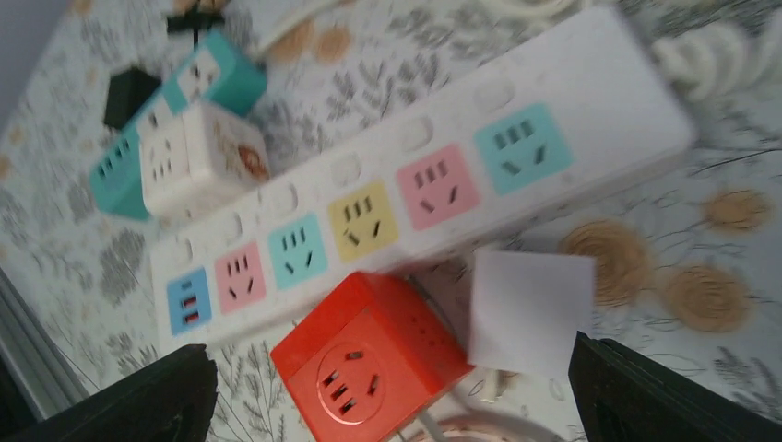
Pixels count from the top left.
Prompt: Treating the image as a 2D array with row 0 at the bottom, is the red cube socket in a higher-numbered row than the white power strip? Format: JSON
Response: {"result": "no"}

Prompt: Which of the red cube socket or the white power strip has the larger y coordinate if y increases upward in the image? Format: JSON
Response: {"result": "the white power strip"}

